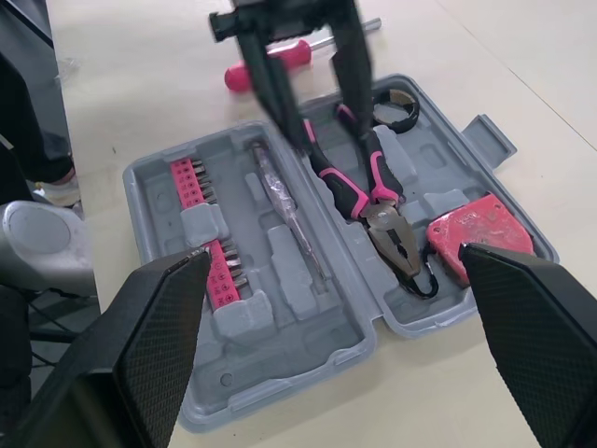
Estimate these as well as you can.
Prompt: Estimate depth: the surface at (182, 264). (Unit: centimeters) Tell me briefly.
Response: In this image, the depth of the surface at (182, 264) is roughly 8.4 cm.

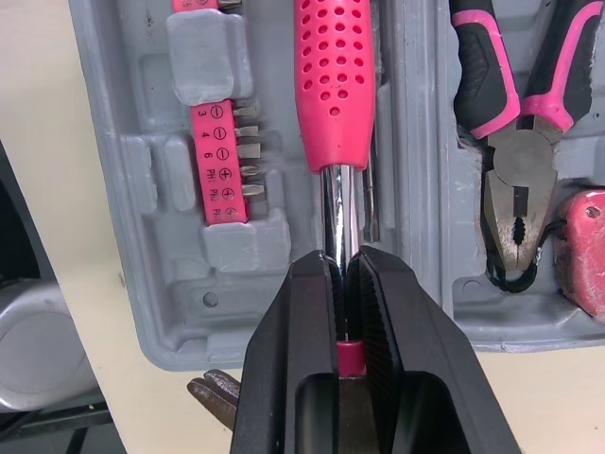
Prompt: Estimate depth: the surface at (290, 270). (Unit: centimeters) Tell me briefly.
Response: In this image, the depth of the surface at (290, 270) is roughly 8.3 cm.

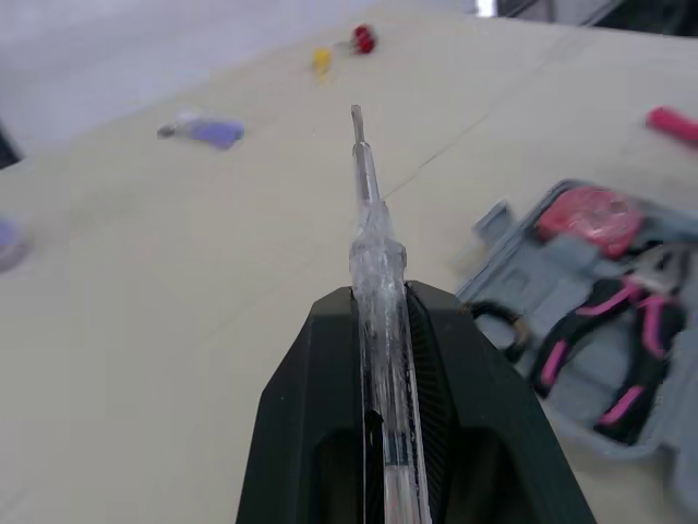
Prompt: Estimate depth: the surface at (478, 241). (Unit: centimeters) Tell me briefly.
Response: In this image, the depth of the surface at (478, 241) is roughly 30.8 cm.

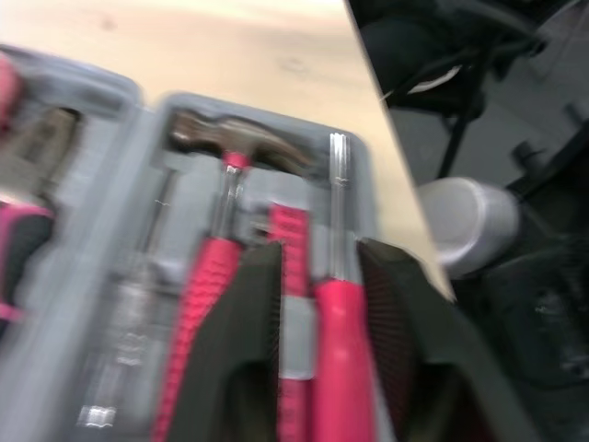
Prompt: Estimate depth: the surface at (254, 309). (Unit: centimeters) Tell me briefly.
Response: In this image, the depth of the surface at (254, 309) is roughly 6.5 cm.

